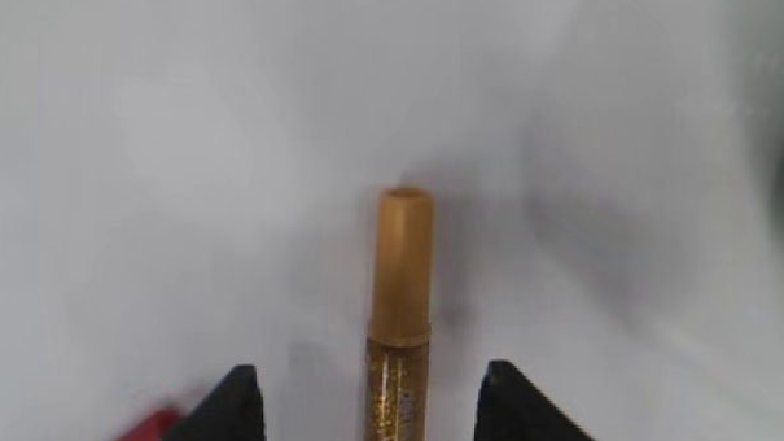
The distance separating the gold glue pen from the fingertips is 1.9 centimeters.
